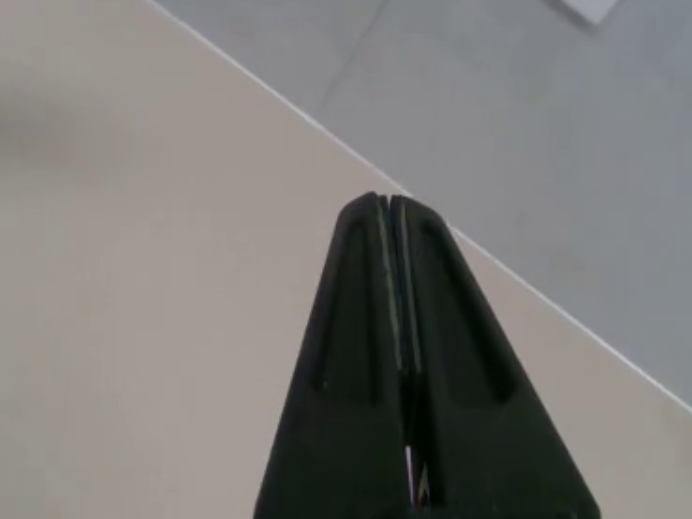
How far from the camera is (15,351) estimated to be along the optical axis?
36.6cm

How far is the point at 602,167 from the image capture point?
62.8 centimetres

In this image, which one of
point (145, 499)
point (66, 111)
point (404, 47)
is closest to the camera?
point (145, 499)

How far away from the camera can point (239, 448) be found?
1.337 ft

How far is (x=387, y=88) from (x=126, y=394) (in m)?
0.426

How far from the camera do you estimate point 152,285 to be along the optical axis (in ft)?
1.488

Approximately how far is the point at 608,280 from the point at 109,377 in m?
0.541

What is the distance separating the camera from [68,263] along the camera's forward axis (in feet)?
1.399

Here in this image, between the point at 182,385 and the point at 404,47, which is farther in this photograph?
the point at 404,47

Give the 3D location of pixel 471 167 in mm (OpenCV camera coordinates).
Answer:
(140, -102, 676)

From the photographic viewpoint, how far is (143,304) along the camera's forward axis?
439 mm

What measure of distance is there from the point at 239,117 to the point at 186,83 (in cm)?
6.8

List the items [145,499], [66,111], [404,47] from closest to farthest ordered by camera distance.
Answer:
[145,499]
[66,111]
[404,47]

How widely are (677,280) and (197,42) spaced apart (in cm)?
60.2

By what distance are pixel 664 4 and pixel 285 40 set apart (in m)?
0.377

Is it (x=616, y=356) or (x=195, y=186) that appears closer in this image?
(x=195, y=186)

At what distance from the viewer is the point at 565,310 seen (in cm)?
73.1

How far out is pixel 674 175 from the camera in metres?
0.608

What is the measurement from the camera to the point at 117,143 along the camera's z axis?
53.4cm

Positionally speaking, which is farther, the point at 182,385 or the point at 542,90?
the point at 542,90

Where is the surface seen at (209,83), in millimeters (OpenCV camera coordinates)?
(-153, -197, 675)

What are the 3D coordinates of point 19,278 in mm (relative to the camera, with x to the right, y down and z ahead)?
(-213, 12, 398)

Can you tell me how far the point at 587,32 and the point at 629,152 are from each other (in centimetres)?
12.9
